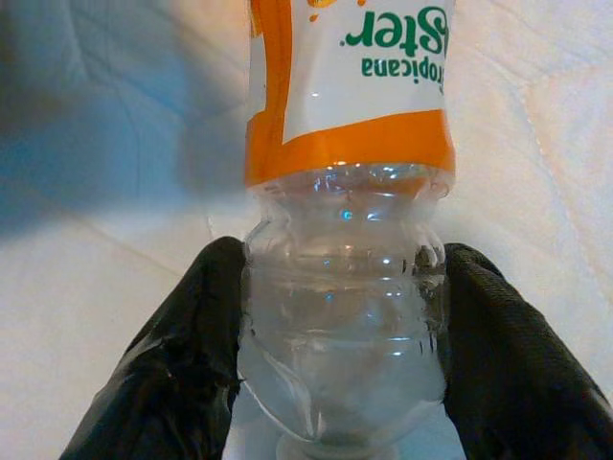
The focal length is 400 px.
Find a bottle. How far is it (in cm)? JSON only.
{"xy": [343, 349], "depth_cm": 8.0}
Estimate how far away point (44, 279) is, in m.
0.12
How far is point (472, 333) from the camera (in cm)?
7.3
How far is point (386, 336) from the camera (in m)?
0.08
